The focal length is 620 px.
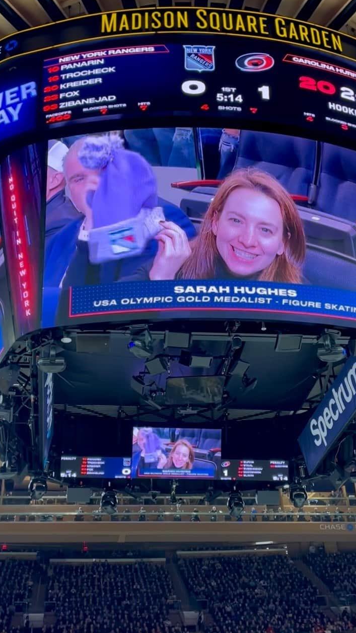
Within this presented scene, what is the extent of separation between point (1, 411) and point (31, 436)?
4.49 feet

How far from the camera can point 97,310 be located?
744 cm

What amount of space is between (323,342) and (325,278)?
88 cm

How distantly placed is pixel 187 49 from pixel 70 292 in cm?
406

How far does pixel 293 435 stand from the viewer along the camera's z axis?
12.7 meters

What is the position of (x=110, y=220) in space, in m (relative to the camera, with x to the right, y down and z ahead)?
(-0.86, -1.23, 7.93)

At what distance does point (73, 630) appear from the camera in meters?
20.0

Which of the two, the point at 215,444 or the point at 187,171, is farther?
the point at 215,444

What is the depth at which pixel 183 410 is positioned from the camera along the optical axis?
11.6 m

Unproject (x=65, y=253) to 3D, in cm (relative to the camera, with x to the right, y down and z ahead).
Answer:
(-142, -79, 781)

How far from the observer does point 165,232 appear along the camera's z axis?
7.85m

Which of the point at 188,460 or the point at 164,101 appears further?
the point at 188,460

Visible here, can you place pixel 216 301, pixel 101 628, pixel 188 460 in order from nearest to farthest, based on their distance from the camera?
pixel 216 301, pixel 188 460, pixel 101 628

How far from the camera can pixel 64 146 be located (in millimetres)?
8448

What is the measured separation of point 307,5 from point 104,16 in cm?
307

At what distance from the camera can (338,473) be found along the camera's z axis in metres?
11.7

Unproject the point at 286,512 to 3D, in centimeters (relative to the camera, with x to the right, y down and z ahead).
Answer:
(398, 720, 2281)

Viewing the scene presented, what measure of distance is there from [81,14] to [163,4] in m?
1.31

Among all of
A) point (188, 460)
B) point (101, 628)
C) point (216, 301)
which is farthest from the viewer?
point (101, 628)

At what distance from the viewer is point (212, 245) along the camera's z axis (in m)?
7.78

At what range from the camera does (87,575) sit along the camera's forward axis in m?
23.5

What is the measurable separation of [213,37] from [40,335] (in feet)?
16.3

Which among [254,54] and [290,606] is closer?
[254,54]
